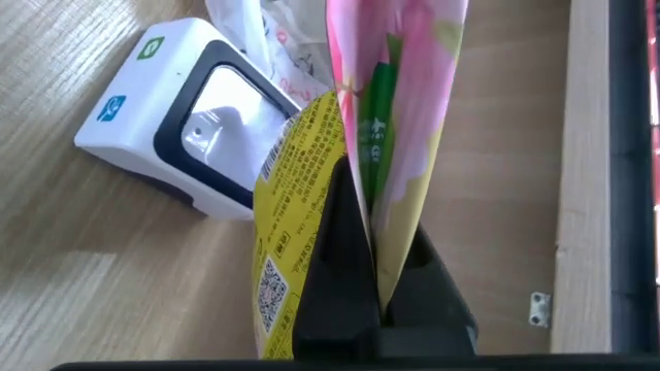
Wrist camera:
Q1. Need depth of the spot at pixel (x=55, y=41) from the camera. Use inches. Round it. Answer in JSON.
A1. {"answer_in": 7}

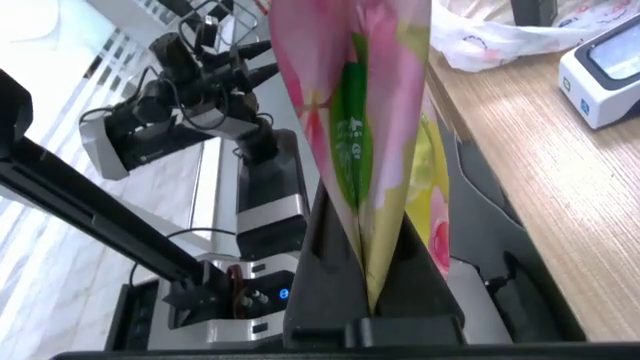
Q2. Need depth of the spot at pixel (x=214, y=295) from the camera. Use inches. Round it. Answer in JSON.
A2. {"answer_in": 18}

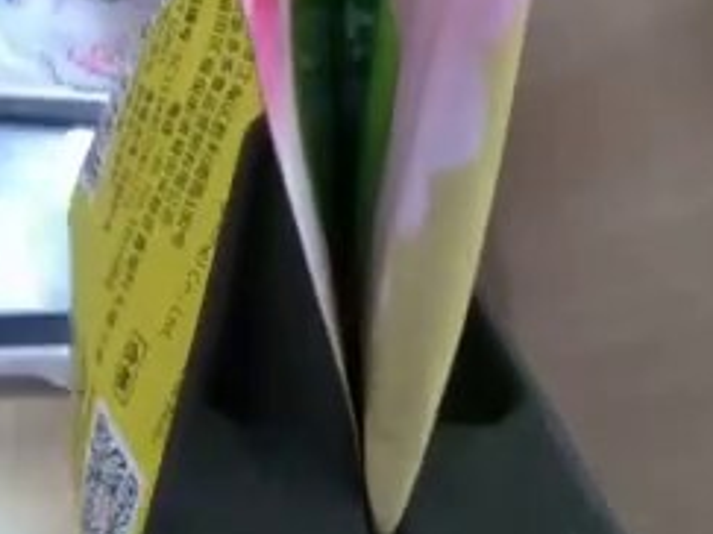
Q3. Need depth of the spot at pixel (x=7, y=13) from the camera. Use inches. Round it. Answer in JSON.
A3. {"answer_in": 14}

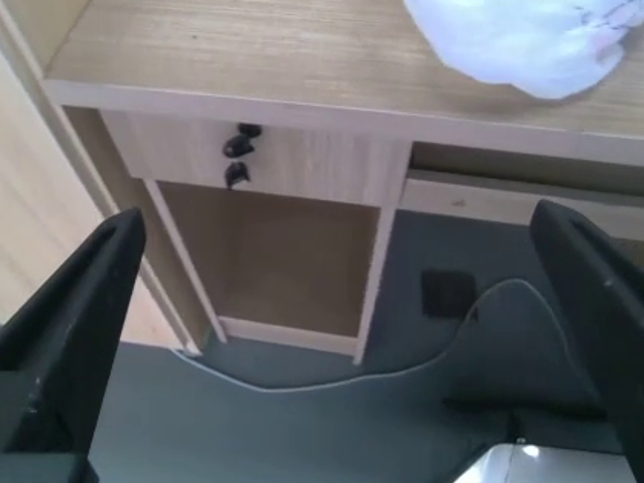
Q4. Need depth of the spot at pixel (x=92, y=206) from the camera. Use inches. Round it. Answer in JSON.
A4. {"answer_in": 22}

